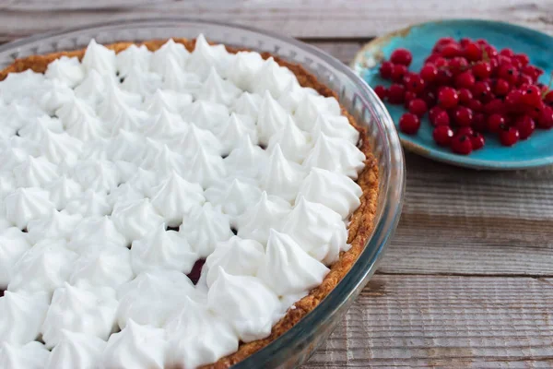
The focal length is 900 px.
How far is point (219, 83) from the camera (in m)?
0.536
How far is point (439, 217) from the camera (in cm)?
53.0
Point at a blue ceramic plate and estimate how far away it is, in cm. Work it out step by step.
Location: (423, 49)
Endpoints: (384, 36), (552, 143)
Apparent span = √((552 - 384)² + (143 - 36)²) = 199 px
Physical span ≈ 13.9 cm
Distance from the camera = focal length × physical span / apparent span = 900 × 13.9 / 199 = 62.9 cm
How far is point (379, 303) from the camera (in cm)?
48.4
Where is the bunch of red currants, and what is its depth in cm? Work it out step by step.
Location: (468, 94)
Endpoints: (376, 87), (551, 105)
Apparent span = √((551 - 376)² + (105 - 87)²) = 176 px
Physical span ≈ 11.2 cm
Distance from the camera = focal length × physical span / apparent span = 900 × 11.2 / 176 = 57.3 cm
